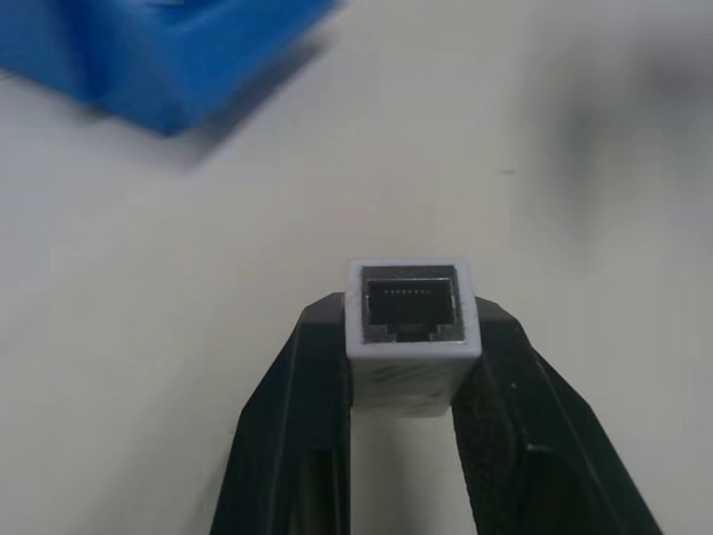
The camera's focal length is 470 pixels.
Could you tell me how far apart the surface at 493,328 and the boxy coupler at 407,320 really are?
1.5 cm
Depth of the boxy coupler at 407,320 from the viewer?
7.4 cm
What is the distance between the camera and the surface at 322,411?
6.3 cm
